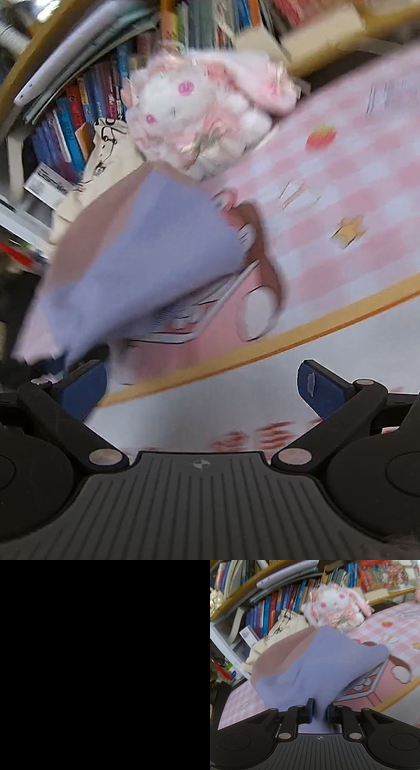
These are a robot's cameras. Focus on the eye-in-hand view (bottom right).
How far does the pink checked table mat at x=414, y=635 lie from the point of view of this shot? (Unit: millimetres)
Estimated at 224 mm.
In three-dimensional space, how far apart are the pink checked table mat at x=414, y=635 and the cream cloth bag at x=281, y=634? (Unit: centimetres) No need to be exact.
It's about 42 cm.
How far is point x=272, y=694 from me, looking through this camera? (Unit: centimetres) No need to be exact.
It's 19 cm away.
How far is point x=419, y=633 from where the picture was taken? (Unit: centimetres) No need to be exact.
I'd estimate 22 cm.
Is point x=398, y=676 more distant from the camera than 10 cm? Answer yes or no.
Yes.
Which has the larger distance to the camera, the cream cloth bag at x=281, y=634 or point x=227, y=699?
Point x=227, y=699.
